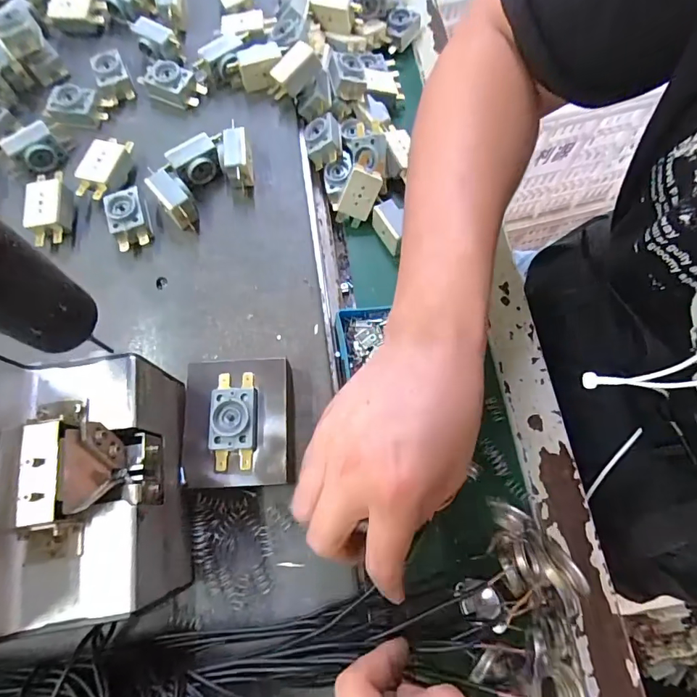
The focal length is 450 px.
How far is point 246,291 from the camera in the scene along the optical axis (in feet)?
1.110

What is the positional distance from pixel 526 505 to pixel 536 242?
30.49 inches

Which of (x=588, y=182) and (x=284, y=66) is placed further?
(x=588, y=182)

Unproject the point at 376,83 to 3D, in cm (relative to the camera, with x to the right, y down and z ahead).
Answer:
(2.7, -25.1, 42.1)

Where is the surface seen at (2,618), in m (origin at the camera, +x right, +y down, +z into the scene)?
(-0.153, 0.119, 0.199)

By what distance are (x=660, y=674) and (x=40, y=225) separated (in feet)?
3.288

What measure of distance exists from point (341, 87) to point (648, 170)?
0.823 feet

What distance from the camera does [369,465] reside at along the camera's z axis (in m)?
0.208

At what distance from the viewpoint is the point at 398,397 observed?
0.718 feet

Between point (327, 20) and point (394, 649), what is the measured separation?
19.70 inches

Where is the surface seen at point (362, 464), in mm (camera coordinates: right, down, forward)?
(6, 54, 209)

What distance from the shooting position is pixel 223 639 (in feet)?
0.845

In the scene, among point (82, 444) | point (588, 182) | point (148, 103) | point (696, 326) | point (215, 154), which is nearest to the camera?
point (82, 444)

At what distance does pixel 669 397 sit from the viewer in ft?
0.948

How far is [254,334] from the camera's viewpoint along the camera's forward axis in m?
0.329

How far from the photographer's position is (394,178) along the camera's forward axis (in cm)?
39.4

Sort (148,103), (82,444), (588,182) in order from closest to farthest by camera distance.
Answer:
(82,444), (148,103), (588,182)

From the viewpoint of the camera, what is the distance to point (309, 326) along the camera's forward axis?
0.330 metres

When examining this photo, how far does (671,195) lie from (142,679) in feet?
1.287

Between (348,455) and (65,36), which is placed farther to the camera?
(65,36)

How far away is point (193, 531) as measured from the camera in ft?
0.910

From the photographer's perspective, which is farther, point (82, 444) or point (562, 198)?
point (562, 198)

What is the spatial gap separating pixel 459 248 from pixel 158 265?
0.232 m
